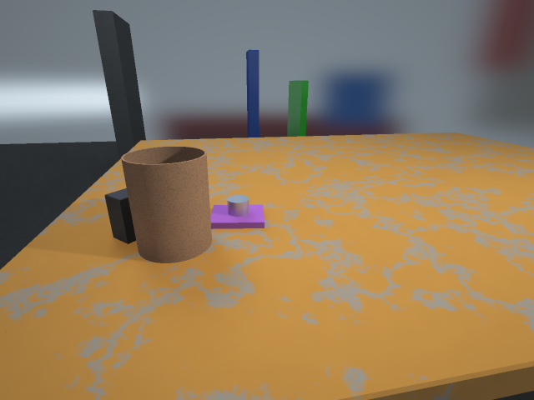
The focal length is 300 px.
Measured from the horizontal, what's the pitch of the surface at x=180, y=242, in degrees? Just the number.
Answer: 90
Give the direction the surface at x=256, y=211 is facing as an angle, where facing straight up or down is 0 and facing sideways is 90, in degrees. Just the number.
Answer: 0
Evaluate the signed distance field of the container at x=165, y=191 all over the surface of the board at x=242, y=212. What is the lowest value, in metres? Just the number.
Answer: 0.007
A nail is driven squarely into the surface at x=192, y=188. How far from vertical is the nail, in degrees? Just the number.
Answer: 90
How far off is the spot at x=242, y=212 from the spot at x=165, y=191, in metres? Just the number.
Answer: 0.128
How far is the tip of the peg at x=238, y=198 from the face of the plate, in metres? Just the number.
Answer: 0.019
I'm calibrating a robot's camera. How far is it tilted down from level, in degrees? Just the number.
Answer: 22
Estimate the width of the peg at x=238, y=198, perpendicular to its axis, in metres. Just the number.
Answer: 0.028
